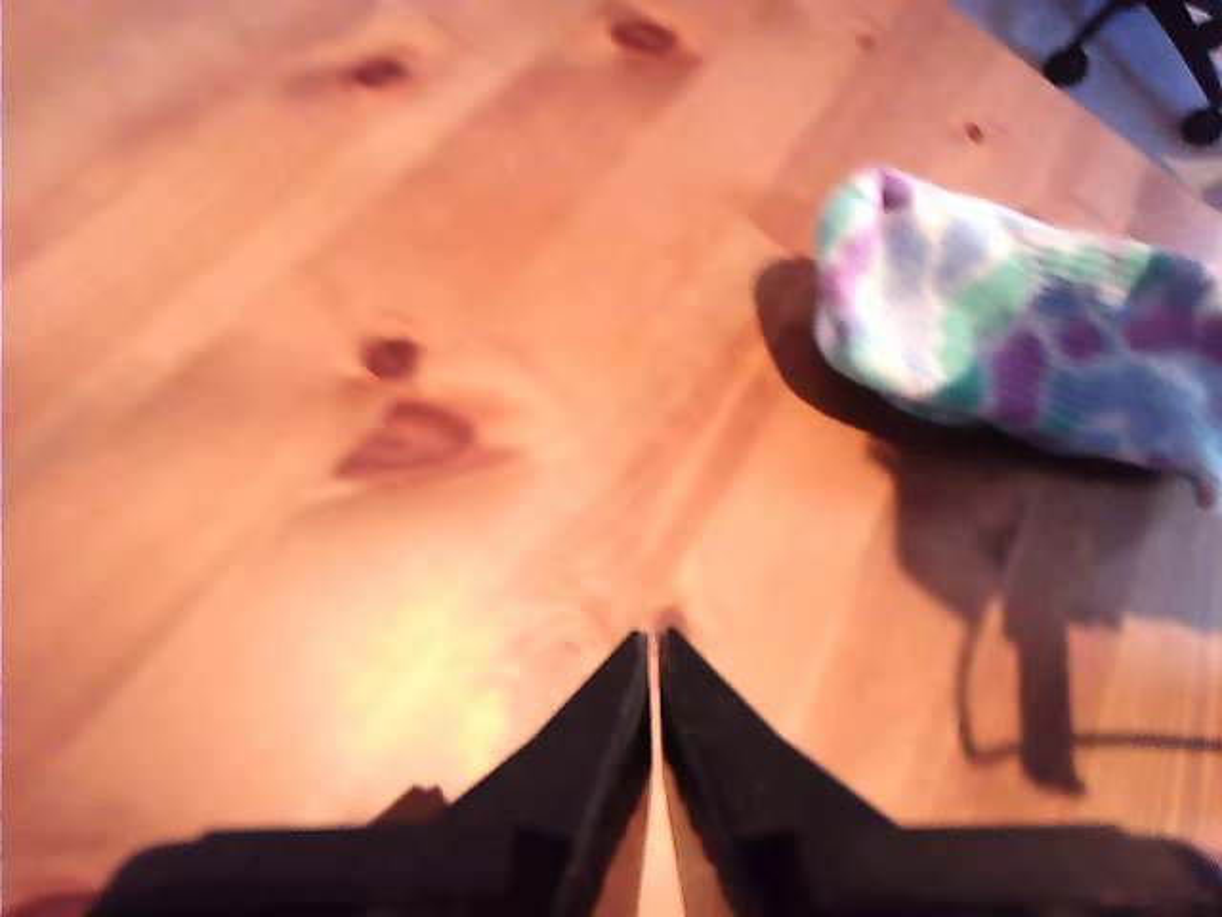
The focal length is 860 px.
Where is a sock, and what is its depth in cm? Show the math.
Location: (1075, 342)
Endpoints: (997, 426), (1059, 229)
Size in the image = sqrt((1059 - 997)^2 + (426 - 229)^2) = 207 px
Real size ≈ 7.0 cm
Distance = focal length * real size / size in the image = 860 * 7.0 / 207 = 29.1 cm
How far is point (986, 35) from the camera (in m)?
0.423
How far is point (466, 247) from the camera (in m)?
0.272
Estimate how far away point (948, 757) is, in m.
0.259
